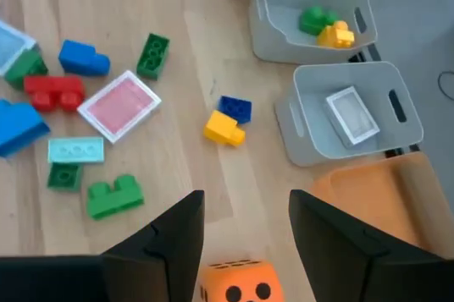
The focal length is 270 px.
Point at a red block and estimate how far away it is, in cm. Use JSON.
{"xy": [55, 91], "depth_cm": 34.2}
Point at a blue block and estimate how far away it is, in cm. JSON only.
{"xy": [9, 127], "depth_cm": 31.3}
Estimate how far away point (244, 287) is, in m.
0.280
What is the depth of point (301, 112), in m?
0.363
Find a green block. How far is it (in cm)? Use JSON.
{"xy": [115, 196], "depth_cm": 32.1}
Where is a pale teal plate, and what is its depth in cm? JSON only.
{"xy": [75, 150], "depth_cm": 34.3}
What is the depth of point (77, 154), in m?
0.339
